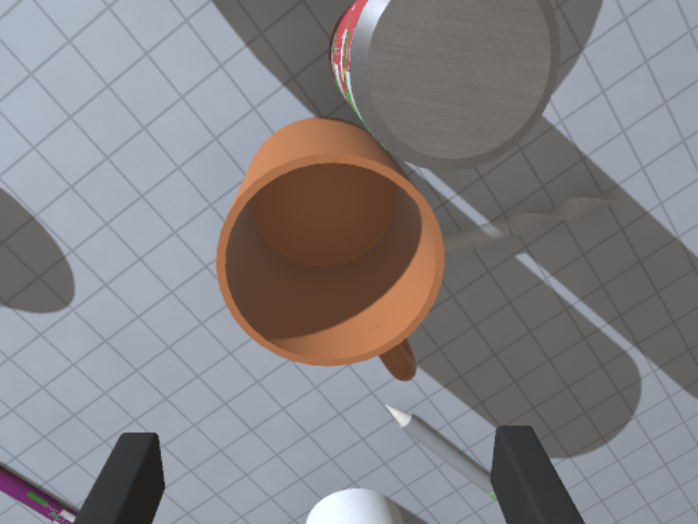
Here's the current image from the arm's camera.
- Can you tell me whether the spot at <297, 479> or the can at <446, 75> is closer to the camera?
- The can at <446, 75>
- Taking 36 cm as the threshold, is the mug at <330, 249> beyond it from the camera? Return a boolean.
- False
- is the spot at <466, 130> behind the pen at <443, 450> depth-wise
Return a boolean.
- False
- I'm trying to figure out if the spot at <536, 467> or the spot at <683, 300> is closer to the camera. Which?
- The spot at <536, 467>
